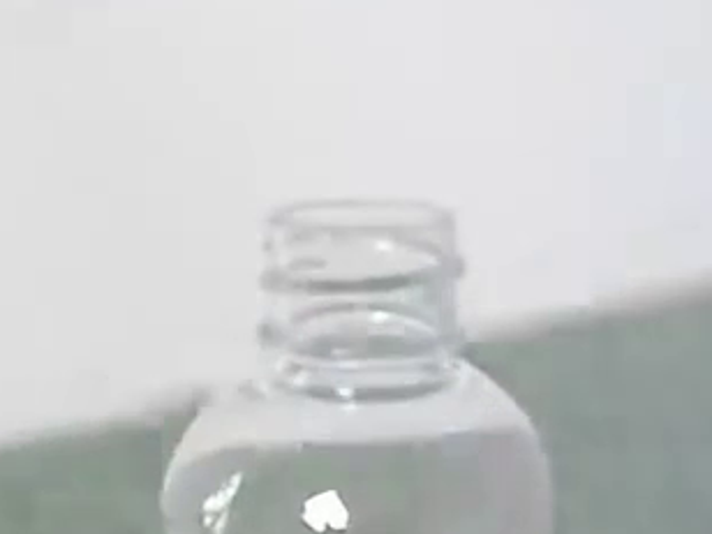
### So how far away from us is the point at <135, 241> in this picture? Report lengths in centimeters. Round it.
48 cm.

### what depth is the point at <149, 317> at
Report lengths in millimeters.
503 mm.

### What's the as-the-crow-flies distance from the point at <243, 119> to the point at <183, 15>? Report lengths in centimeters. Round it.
5 cm.

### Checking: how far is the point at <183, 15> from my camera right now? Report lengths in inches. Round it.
18 in.

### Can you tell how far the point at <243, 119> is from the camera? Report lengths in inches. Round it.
19 in.

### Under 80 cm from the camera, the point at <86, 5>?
Yep.

